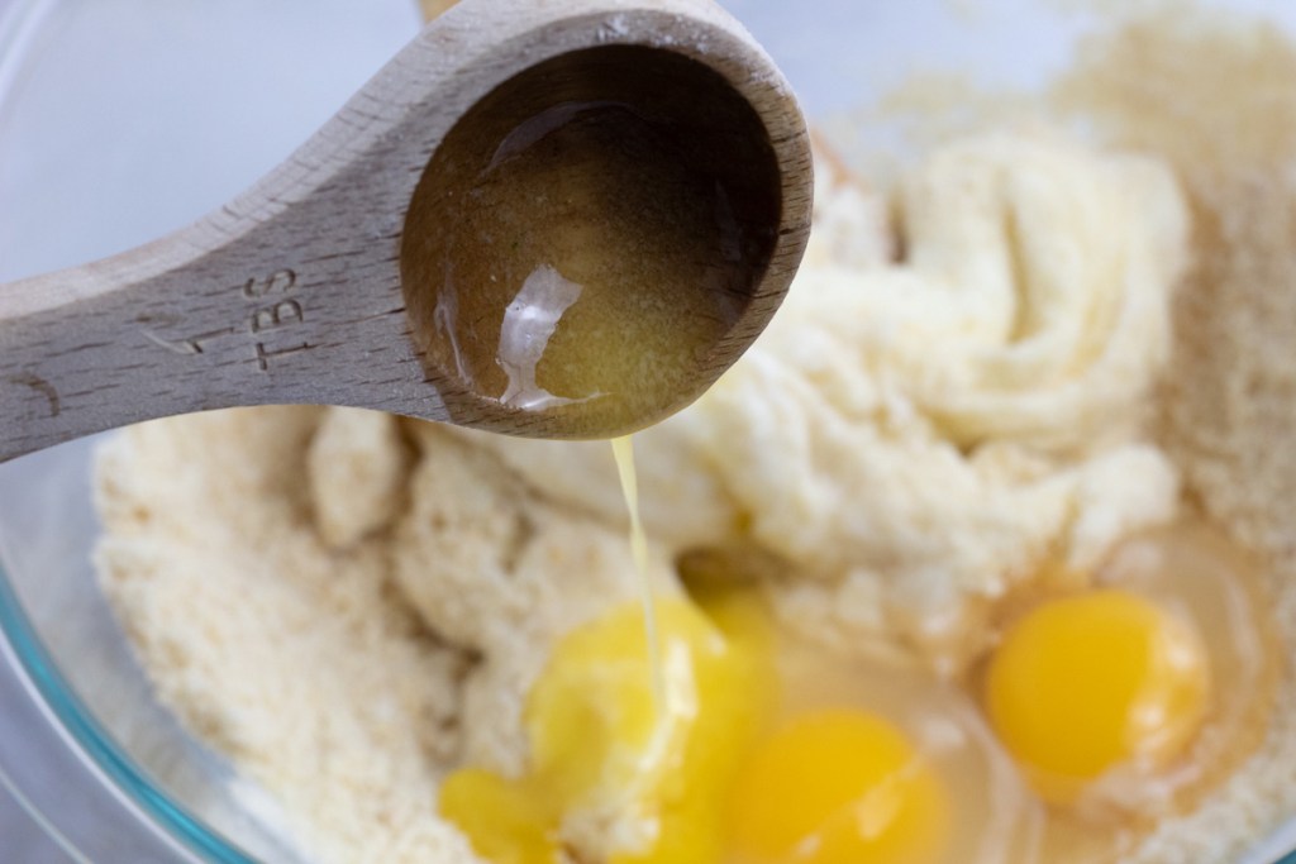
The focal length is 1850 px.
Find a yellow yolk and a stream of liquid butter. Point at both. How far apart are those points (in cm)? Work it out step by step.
Yellow yolk: pixel (1094, 688), depth: about 27.9 cm
Stream of liquid butter: pixel (641, 559), depth: about 26.4 cm
Gap in the image plane: about 7.1 cm
Depth gap = 27.9 - 26.4 = 1.5 cm
Distance = sqrt(gap in the image plane^2 + depth gap^2) = sqrt(7.1^2 + 1.5^2) = 7.3 cm
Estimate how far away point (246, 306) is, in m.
0.209
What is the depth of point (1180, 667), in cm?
28.1
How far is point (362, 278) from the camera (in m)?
0.210
